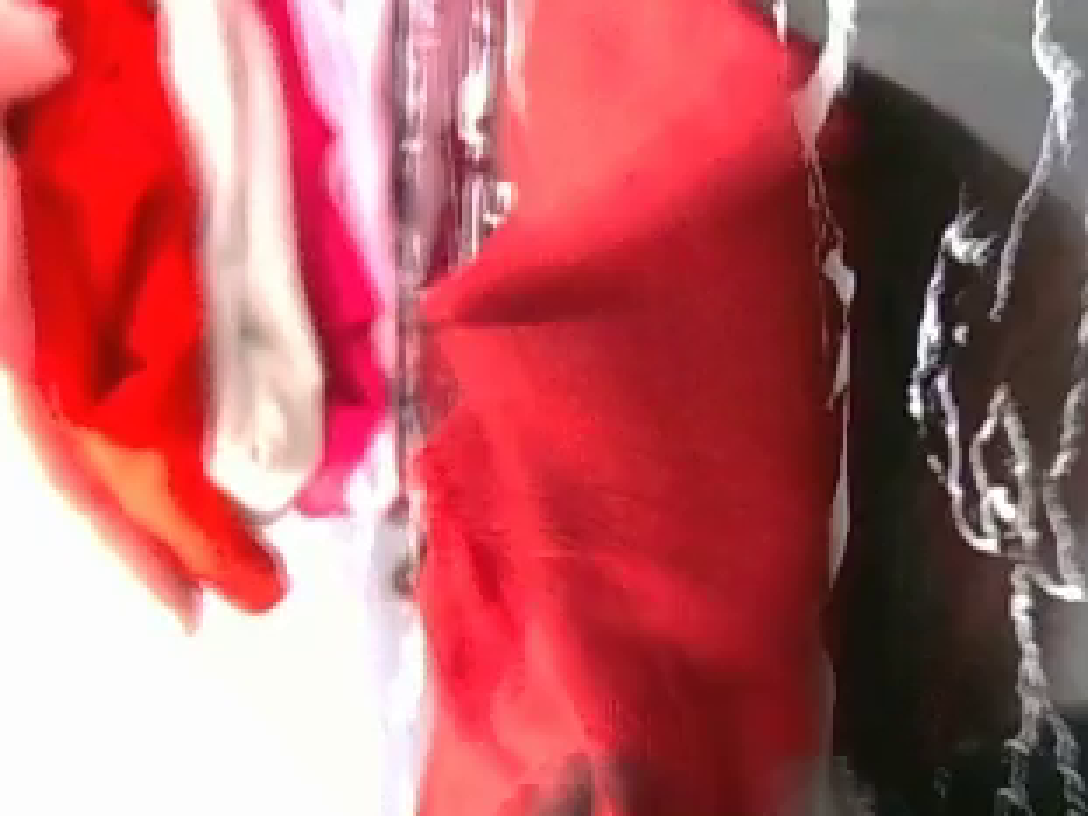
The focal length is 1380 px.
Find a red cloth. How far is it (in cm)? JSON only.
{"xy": [103, 173], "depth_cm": 36.9}
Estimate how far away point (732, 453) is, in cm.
15.4
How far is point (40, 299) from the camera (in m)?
0.355
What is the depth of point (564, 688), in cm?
15.6
